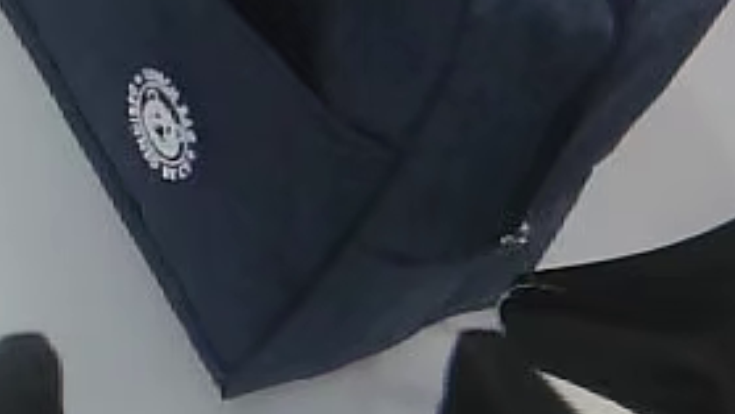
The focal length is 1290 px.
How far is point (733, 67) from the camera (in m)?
0.528
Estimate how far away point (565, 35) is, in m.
0.279
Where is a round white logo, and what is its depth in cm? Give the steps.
Location: (162, 125)
Edges: (146, 69), (177, 180)
Apparent size = √((177 - 146)² + (180 - 69)²) = 115 px
Actual size ≈ 3.5 cm
Distance = focal length × actual size / apparent size = 1290 × 3.5 / 115 = 39.3 cm
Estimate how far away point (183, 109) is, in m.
0.366
